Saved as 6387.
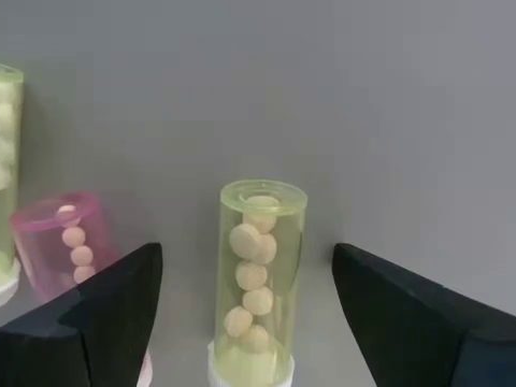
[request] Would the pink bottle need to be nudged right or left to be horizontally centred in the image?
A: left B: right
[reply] B
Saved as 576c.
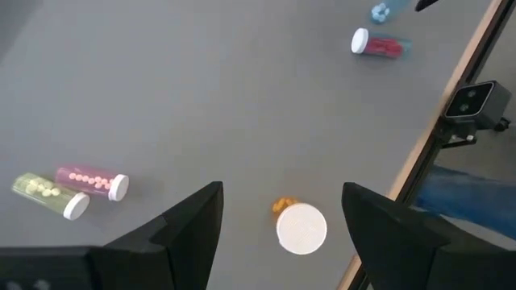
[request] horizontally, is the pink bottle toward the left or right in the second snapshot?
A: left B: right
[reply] A
